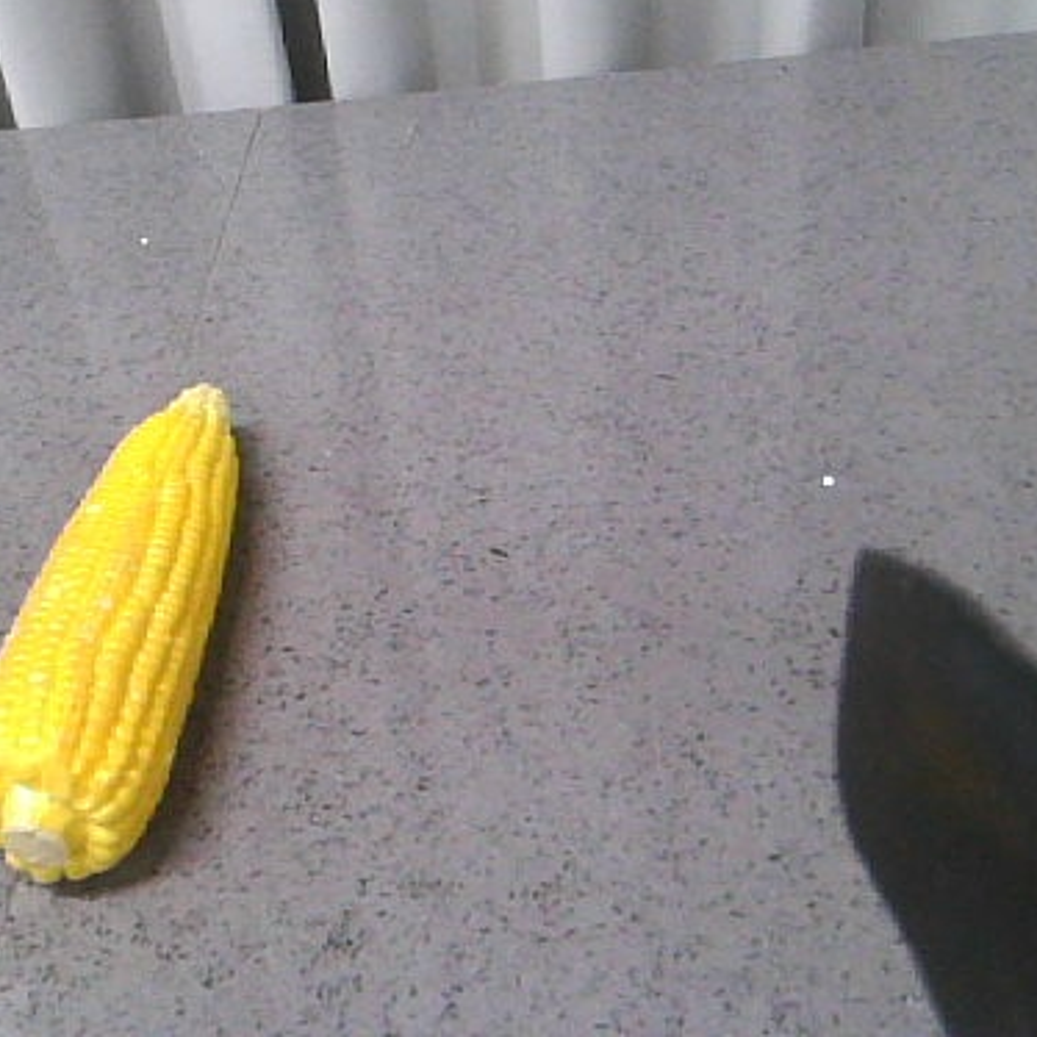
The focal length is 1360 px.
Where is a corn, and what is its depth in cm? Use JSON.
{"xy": [79, 716], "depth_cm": 32.9}
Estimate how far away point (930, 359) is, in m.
0.477
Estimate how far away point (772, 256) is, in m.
0.546
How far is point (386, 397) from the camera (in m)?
0.499
